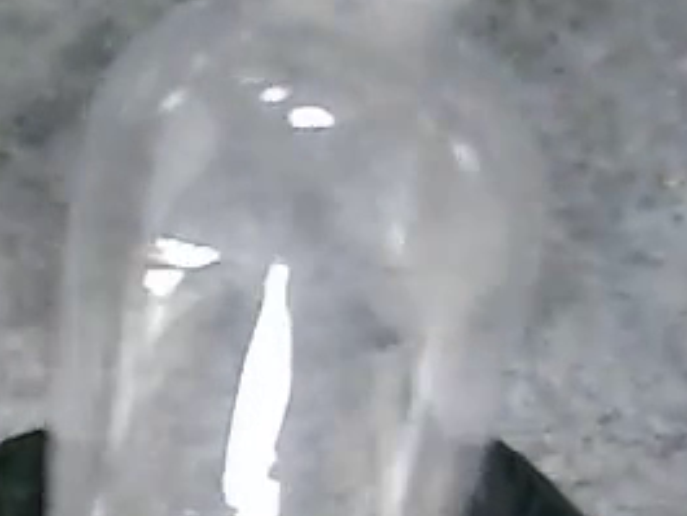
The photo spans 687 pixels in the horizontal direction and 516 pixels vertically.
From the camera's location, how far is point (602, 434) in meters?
0.142

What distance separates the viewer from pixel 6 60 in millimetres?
117

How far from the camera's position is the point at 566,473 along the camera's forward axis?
145mm

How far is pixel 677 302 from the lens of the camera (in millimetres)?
135

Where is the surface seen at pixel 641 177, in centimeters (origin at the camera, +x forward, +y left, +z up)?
(12.8, -3.1, 0.8)

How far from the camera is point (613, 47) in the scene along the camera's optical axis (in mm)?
121

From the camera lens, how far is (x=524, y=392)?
13.4cm

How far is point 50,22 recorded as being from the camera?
0.115 m

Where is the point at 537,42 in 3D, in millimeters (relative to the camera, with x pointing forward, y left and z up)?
(121, -19, 22)

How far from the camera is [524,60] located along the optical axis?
0.121 metres

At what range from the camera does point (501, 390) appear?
0.131 meters
